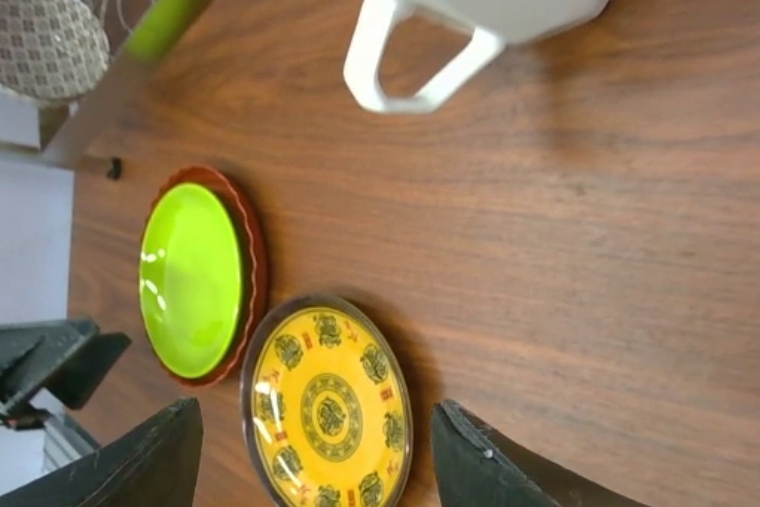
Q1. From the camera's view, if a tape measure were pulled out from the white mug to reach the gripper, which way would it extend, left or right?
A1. left

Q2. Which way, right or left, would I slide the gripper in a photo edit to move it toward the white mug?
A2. right

